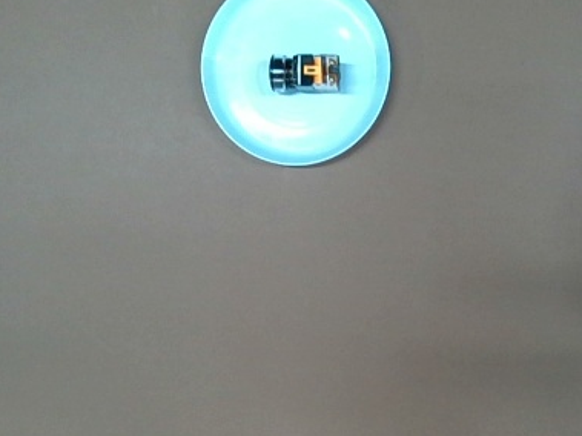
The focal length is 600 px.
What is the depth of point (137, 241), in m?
0.63
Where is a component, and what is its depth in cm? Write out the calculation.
Location: (310, 74)
Opposite edges: (269, 73), (340, 73)
Size in the image = 340 − 269 = 71 px
True size ≈ 6.7 cm
Distance = focal length × true size / size in the image = 600 × 6.7 / 71 = 56.6 cm
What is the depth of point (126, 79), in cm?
60.4
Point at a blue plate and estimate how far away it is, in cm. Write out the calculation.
Location: (294, 9)
Opposite edges: (201, 67), (390, 67)
Size in the image = 390 − 201 = 189 px
True size ≈ 18.6 cm
Distance = focal length × true size / size in the image = 600 × 18.6 / 189 = 59.0 cm
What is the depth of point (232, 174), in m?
0.61
